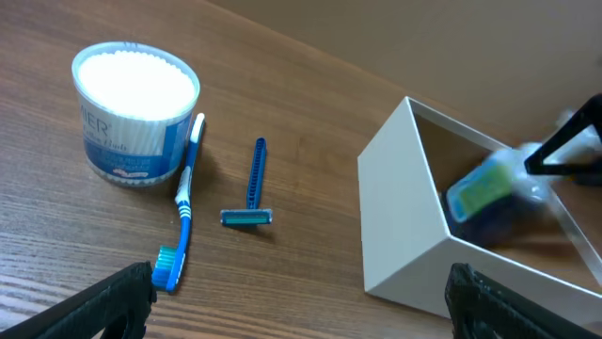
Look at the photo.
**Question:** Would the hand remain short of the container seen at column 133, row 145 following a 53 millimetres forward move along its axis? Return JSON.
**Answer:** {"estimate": true}

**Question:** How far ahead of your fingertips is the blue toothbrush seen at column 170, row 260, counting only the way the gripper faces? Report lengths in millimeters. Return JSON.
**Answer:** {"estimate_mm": 95}

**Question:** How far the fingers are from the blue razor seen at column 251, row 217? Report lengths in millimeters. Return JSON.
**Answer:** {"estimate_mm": 167}

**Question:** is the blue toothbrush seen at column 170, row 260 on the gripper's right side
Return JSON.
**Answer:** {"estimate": false}

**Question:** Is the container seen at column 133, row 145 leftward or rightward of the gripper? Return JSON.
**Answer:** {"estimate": "left"}

